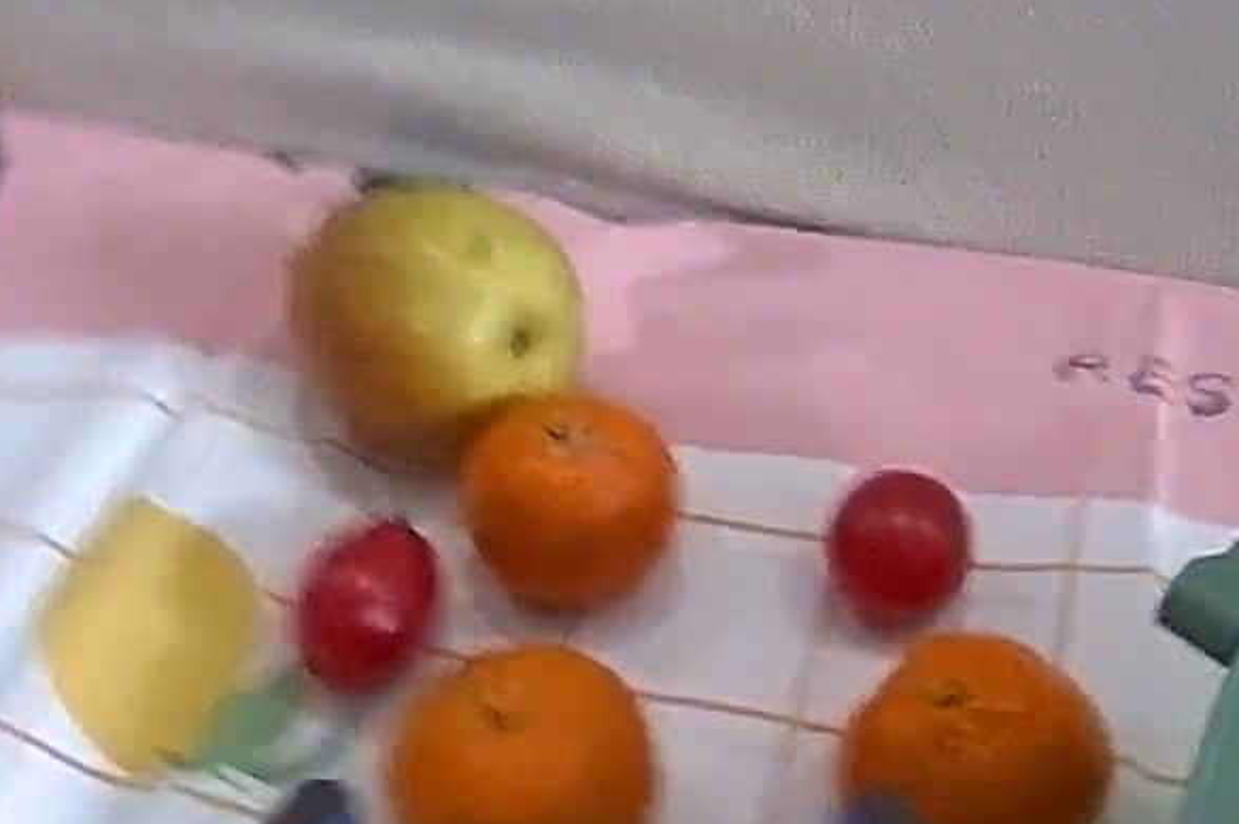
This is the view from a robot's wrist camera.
> If pixels are streamed from the bottom row upward, does the orange at (515, 780) arrive after the tangerine at (574, 493)?
no
> If this picture were rotated 90 degrees counterclockwise, which of the orange at (515, 780) or the tangerine at (574, 493) would be further left?
the tangerine
